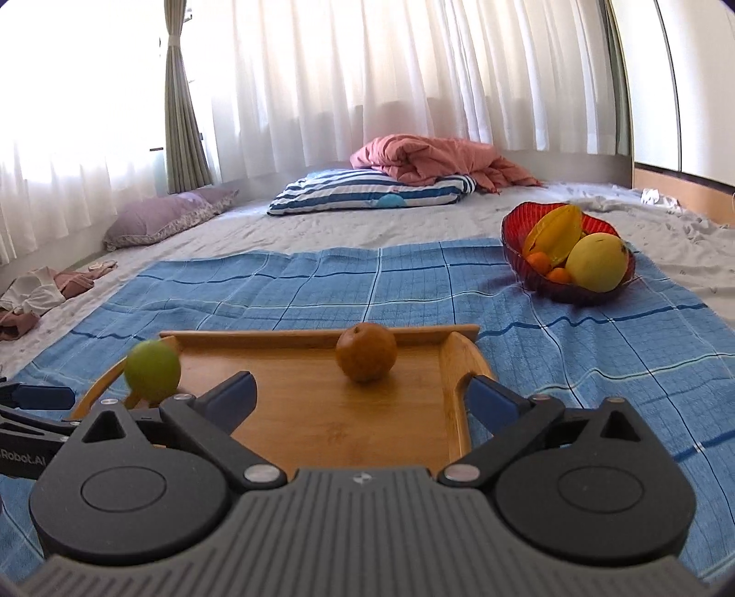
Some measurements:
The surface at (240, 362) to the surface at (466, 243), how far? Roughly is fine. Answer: 425 millimeters
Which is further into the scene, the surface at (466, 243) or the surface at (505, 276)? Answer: the surface at (466, 243)
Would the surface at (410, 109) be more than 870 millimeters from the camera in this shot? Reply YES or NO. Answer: YES
